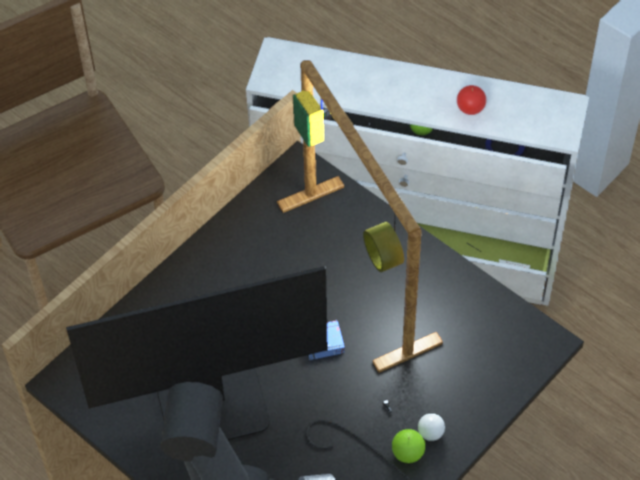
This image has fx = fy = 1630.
Need depth of the ball at x=431, y=427 from the camera. (in m)
Around 3.42m.
Need depth of the monitor at x=205, y=345 from the camera. (in m)
Around 3.28m.
Need depth of the spot at x=620, y=289 from the camera. (in m)
Around 4.68m.
Need depth of the sponge at x=308, y=117 from the camera. (in m)
Around 3.44m.
Need depth of the spot at x=323, y=351 from the camera. (in m)
Around 3.43m.
Need depth of the spot at x=241, y=359 from the camera. (in m)
Around 3.37m.
